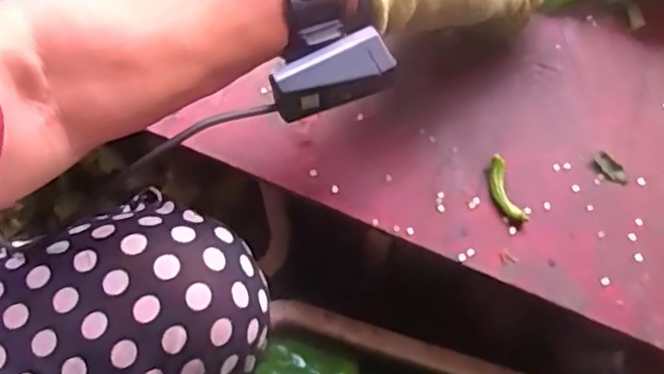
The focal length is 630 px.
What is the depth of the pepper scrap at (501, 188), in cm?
42.9
